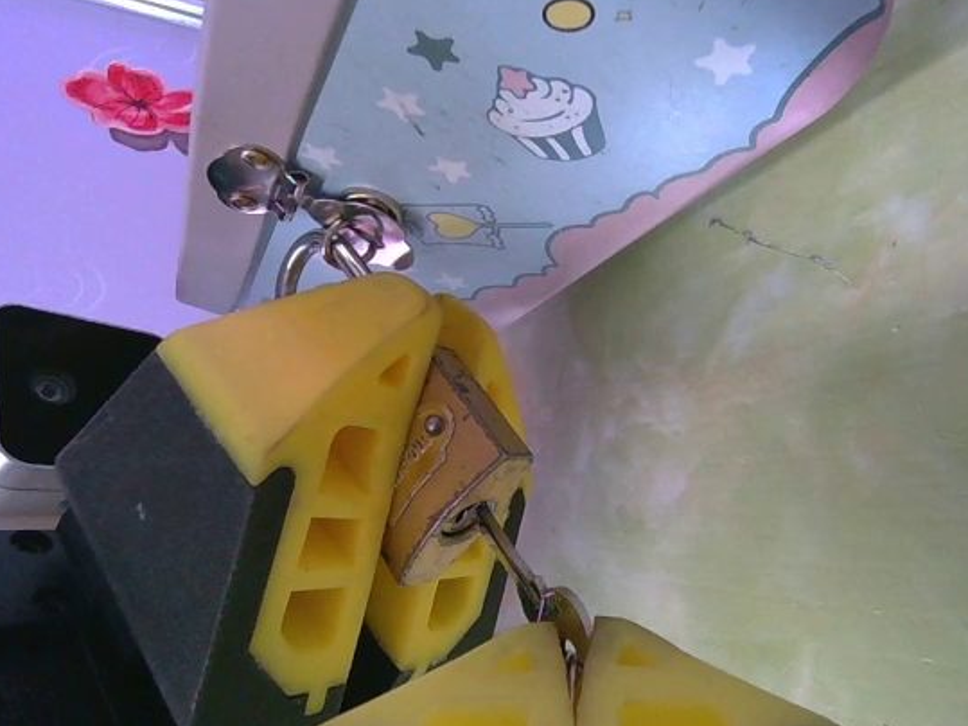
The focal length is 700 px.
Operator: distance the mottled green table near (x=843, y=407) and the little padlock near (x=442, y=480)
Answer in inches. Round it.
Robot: The distance is about 3 inches.
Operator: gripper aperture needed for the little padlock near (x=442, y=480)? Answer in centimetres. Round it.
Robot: Around 2 centimetres, I'd say.
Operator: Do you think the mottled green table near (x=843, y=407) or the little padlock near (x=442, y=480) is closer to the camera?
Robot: It looks like the little padlock is nearer.
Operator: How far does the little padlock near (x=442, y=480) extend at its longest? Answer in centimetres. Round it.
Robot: I'd guess 3 centimetres.
